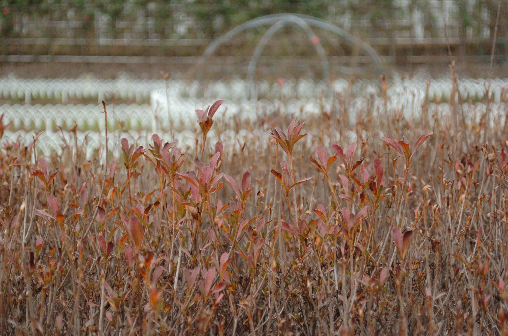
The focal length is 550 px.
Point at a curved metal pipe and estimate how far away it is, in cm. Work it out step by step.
Position in the image: (277, 18)
Endpoints: (213, 41), (375, 50)
Apparent size = √((375 − 213)² + (50 − 41)²) = 162 px
True size ≈ 130.0 cm
Distance from the camera = focal length × true size / apparent size = 550 × 130.0 / 162 = 441.4 cm
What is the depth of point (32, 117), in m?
4.58
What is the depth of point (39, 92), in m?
6.18
